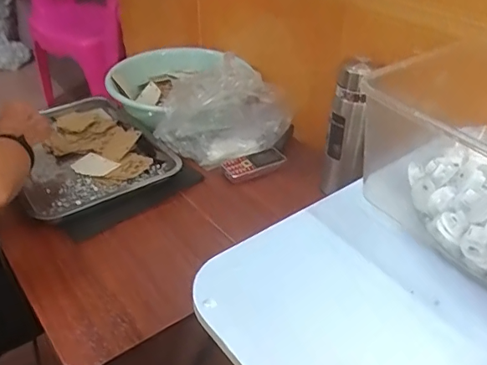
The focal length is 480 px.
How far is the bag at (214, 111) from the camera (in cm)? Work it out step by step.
Edge pixels: (163, 142), (272, 89)
Physical size across the line of sight: about 22.6 cm
Size in the image = sqrt((272 - 163)^2 + (142 - 89)^2) = 121 px
Depth = focal length * physical size / size in the image = 480 * 22.6 / 121 = 89.7 cm
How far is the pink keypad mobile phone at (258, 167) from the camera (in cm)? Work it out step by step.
Edge pixels: (224, 174), (284, 155)
Physical size across the line of sight: about 12.3 cm
Size in the image = sqrt((284 - 224)^2 + (174 - 155)^2) = 63 px
Depth = focal length * physical size / size in the image = 480 * 12.3 / 63 = 93.7 cm
